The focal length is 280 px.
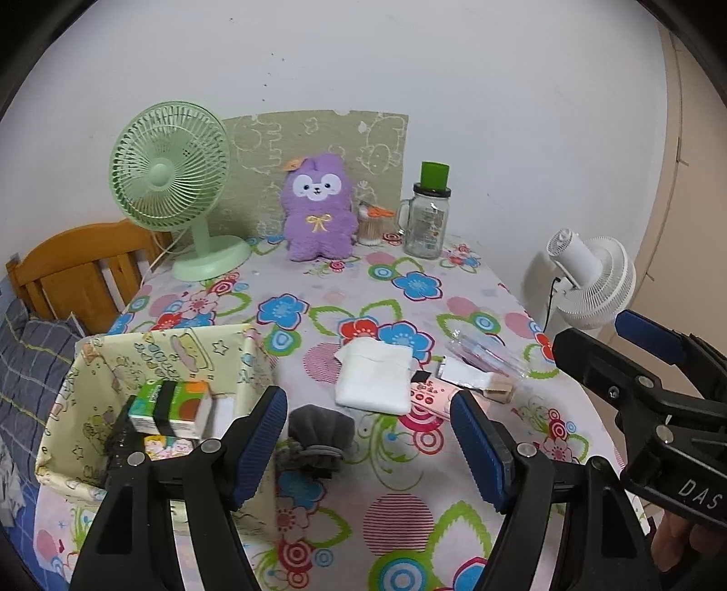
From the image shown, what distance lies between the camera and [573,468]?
6.2 cm

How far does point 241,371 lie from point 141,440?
0.138 metres

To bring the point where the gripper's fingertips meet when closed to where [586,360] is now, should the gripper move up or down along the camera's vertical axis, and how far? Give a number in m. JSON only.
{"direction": "up", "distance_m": 0.018}

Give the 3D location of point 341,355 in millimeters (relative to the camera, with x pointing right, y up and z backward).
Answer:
(-27, -42, -302)

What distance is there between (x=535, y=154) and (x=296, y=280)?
0.669 m

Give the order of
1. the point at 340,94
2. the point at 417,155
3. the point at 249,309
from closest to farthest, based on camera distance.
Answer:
1. the point at 249,309
2. the point at 340,94
3. the point at 417,155

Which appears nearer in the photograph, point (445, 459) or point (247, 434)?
point (247, 434)

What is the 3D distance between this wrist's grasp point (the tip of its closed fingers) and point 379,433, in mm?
137

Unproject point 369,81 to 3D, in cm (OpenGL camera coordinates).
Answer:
(0.6, 48.0, -41.7)

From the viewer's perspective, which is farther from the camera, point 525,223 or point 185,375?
point 525,223

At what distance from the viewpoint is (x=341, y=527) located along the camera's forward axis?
0.173 m

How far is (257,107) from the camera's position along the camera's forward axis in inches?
16.49

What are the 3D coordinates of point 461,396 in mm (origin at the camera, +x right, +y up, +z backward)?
(40, -33, -108)

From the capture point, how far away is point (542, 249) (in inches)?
28.46

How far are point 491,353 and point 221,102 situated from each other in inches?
26.16

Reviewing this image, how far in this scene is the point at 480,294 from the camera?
1.464ft

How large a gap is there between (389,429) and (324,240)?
35.1 centimetres

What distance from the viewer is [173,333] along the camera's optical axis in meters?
0.196

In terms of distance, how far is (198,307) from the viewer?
0.380 meters

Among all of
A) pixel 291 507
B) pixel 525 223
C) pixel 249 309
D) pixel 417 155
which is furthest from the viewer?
pixel 525 223

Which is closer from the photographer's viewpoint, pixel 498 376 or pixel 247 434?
pixel 247 434

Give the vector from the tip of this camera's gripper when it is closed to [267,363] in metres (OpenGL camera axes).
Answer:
(-0.086, -0.005, -0.101)

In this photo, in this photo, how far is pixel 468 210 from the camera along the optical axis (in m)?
0.629

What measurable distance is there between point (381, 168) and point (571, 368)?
0.574 m

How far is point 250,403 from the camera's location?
0.161 metres

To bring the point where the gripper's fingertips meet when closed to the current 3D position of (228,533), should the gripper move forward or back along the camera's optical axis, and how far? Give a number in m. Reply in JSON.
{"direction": "back", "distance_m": 0.087}

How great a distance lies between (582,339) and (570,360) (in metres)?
0.010
